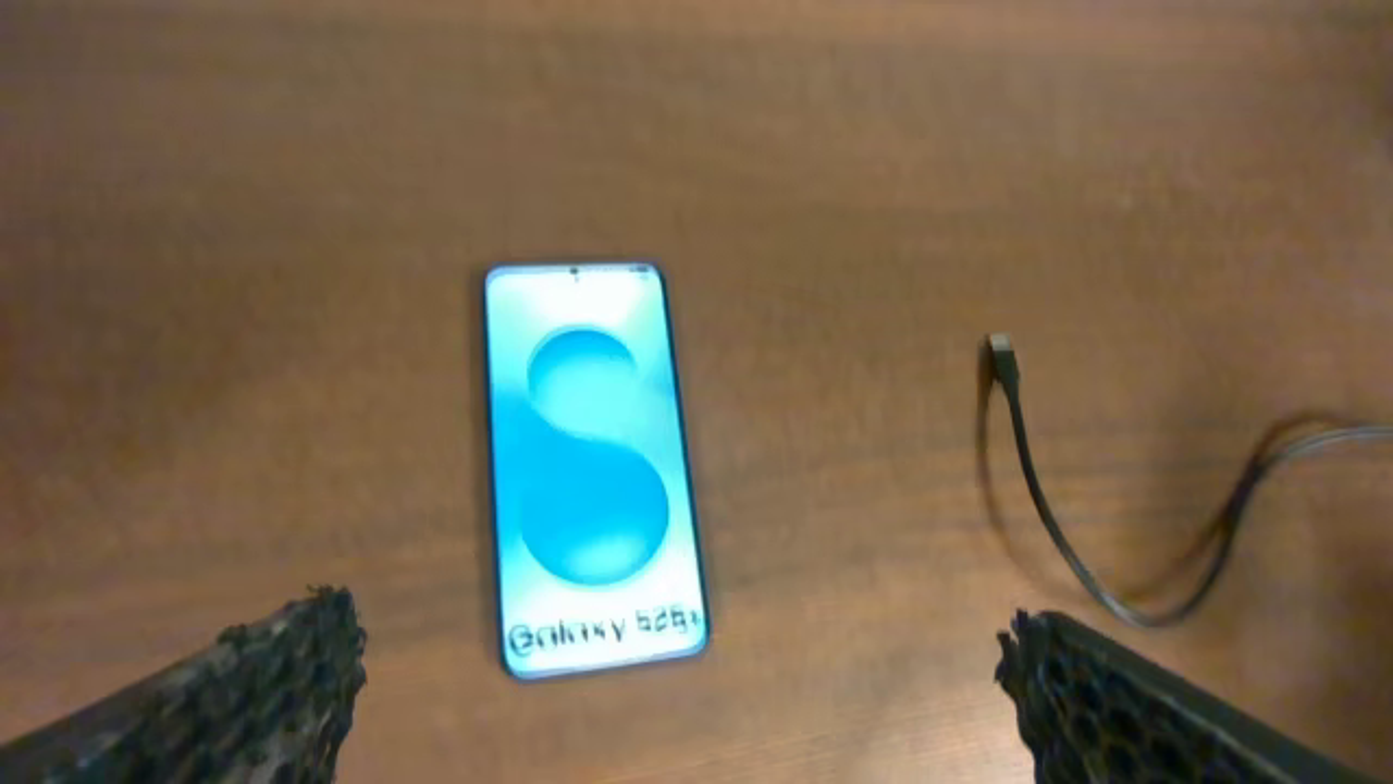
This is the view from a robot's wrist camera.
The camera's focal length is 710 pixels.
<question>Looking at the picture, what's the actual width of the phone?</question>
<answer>~7.4 cm</answer>
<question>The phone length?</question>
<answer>~16.0 cm</answer>
